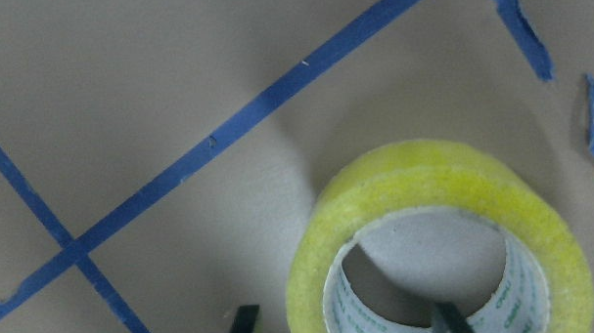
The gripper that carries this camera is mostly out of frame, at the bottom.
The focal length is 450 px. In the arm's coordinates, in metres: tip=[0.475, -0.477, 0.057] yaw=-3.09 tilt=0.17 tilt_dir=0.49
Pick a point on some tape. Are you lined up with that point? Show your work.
Tape: at (420, 185)
Spot straight below the gripper: (357, 263)
Gap right in the image ≈ 0.025 m
Gap up in the image ≈ 0.051 m
Image right, in the arm's axes = (cos(yaw), sin(yaw)) = (cos(-3.09), sin(-3.09)) = (-0.999, -0.052)
Image up, in the arm's axes = (-sin(yaw), cos(yaw)) = (0.052, -0.999)
Move = gap right * image right + gap up * image up = 0.025 * (-0.999, -0.052) + 0.051 * (0.052, -0.999) = (-0.022, -0.052) m
New position = tip + move = (0.475, -0.477) + (-0.022, -0.052) = (0.453, -0.529) m
Length of the move = sqrt((-0.022)^2 + (-0.052)^2) = 0.056 m
Lined up (within 0.02 m)? 0.056 >= 0.02, so no
